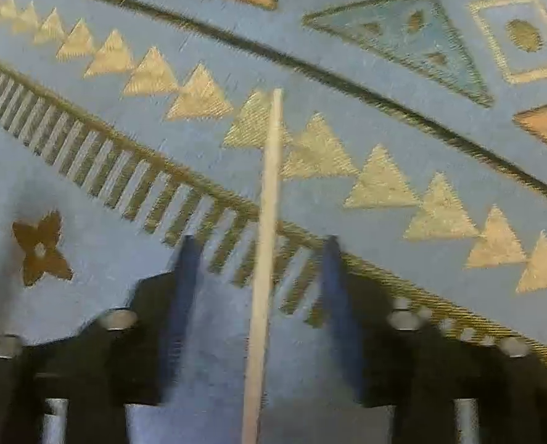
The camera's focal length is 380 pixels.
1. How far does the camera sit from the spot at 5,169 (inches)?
Somewhere near 6.6 inches.
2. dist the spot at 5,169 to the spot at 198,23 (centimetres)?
Somewhere around 13.0 centimetres.
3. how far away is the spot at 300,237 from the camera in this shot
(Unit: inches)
The camera is 5.8 inches from the spot at 300,237.
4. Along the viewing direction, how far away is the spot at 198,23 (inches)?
6.1 inches or so.
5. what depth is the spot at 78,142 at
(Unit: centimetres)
It's about 16.2 centimetres away.
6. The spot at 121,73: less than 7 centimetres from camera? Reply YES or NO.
NO
